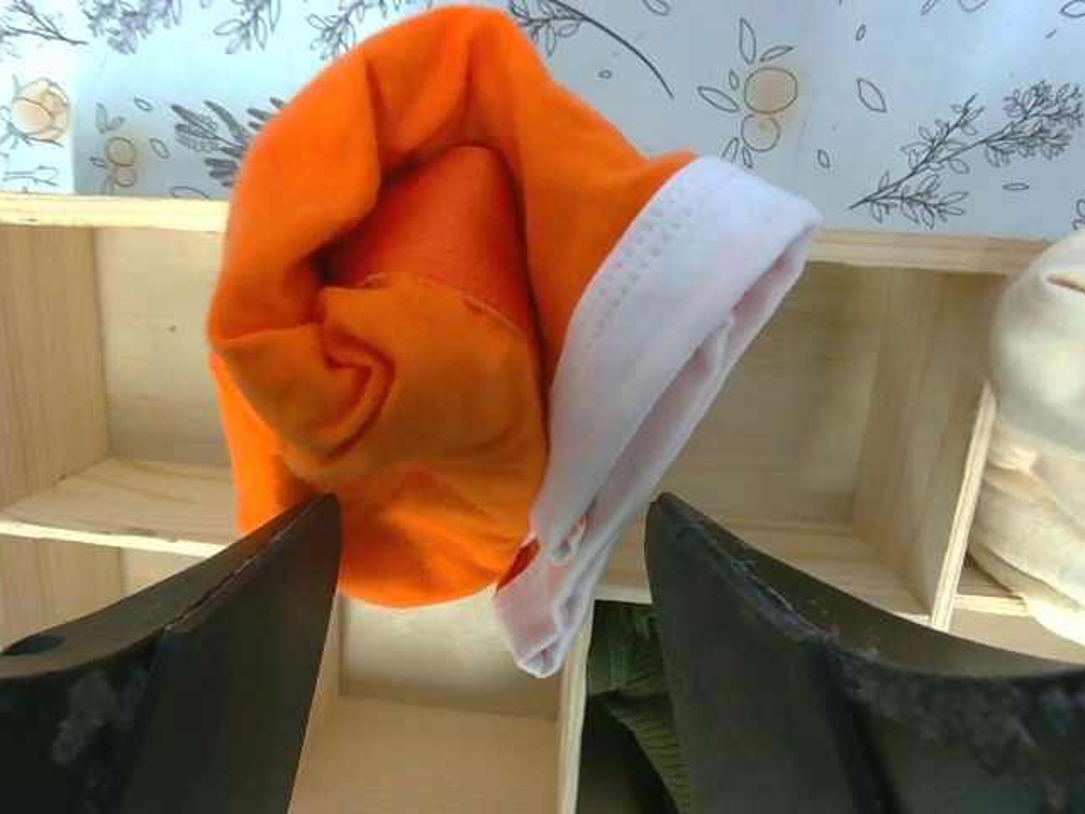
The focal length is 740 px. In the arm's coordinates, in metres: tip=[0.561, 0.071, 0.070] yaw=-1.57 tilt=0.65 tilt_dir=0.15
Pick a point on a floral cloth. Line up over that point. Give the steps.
Floral cloth: at (979, 117)
Where the gripper would land: (489, 505)
Gap right in the image: about 0.113 m
Gap up in the image: about 0.082 m
Image right, in the arm's axes = (cos(yaw), sin(yaw)) = (cos(-1.57), sin(-1.57)) = (0.001, -1.000)
Image up, in the arm's axes = (-sin(yaw), cos(yaw)) = (1.000, 0.001)
Move = gap right * image right + gap up * image up = 0.113 * (0.001, -1.000) + 0.082 * (1.000, 0.001) = (0.082, -0.113) m
Goal = tip + move = (0.561, 0.071) + (0.082, -0.113) = (0.643, -0.042) m
Length of the move = sqrt(0.082^2 + (-0.113)^2) = 0.140 m
Lined up before the move (within 0.02 m)? 0.140 >= 0.02, so no
